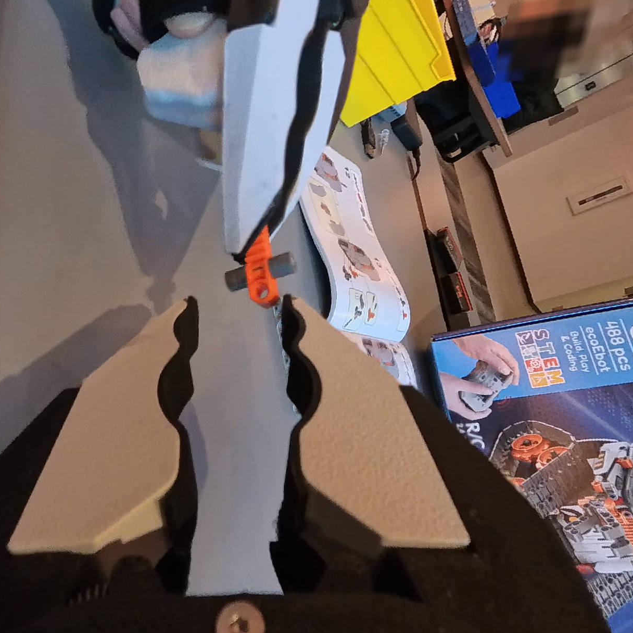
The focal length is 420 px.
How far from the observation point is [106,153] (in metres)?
0.18

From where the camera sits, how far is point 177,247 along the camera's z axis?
20.0 centimetres

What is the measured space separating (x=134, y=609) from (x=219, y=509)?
13.7 cm

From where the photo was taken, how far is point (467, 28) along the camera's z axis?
2.00 meters

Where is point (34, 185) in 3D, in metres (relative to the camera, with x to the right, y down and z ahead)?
(-0.108, -0.050, 0.145)

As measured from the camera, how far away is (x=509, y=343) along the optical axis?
391 mm

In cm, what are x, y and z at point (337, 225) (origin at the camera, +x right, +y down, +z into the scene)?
(1.2, -7.3, 35.1)

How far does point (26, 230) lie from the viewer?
0.451 ft

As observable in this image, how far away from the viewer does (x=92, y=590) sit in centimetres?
5.7

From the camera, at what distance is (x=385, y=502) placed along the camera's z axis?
0.07 metres

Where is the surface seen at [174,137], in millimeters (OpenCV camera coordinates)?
(-79, -97, 222)

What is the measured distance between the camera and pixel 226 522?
6.85 inches

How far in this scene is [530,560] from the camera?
0.215 ft
